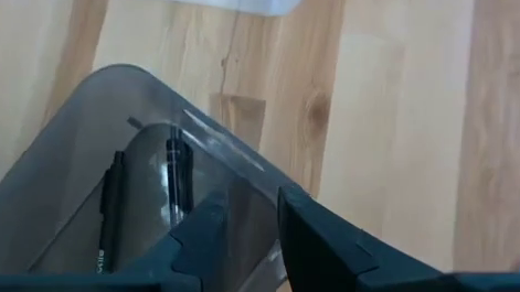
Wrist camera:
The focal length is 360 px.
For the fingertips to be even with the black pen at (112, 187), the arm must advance 12 centimetres.
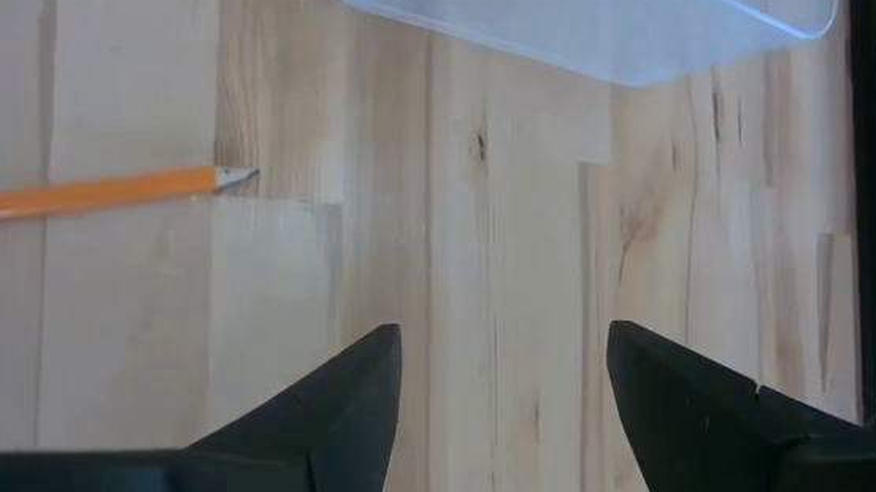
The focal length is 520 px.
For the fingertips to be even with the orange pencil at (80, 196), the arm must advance 5 centimetres.
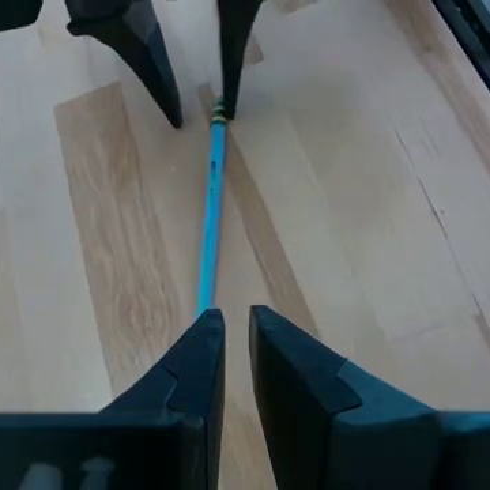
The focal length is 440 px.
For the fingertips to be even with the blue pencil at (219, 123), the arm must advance 17 centimetres.
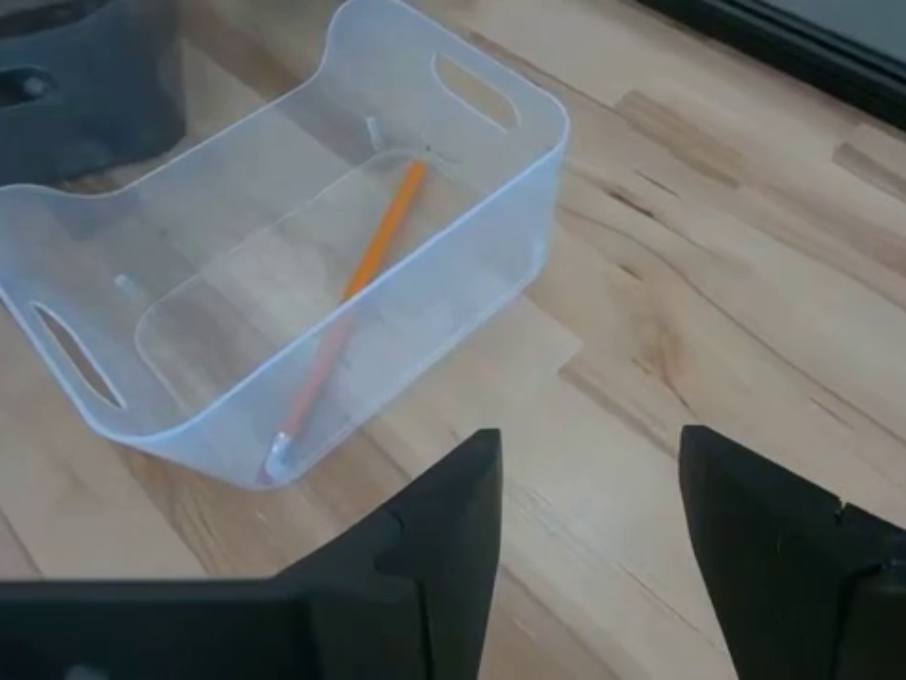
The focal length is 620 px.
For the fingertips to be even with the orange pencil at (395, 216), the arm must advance 22 centimetres.
